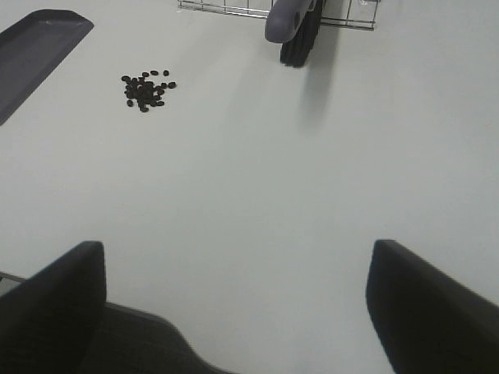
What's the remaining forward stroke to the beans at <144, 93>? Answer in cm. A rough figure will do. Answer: Approx. 41 cm
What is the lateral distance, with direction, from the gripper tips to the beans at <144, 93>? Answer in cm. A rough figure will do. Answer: 11 cm left
